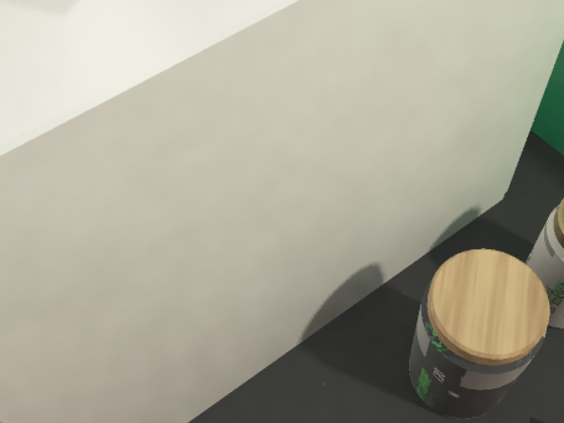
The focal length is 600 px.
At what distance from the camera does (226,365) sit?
425 millimetres

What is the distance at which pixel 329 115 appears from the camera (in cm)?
28.4

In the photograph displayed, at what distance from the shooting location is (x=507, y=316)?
334 millimetres

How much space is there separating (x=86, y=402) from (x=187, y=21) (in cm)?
22.7

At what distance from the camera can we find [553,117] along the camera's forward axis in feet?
1.738

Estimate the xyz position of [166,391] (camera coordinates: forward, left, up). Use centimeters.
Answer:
(39.7, 7.4, -11.7)

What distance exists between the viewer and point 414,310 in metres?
0.484

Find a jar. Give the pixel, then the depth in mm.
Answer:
[476,331], 331 mm

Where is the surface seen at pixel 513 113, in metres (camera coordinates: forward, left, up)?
(0.409, -0.161, 0.068)

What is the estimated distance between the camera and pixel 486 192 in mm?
492

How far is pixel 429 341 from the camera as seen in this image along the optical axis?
0.355 m

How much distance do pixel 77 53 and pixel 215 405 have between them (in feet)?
1.050

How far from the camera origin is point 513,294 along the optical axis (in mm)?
340
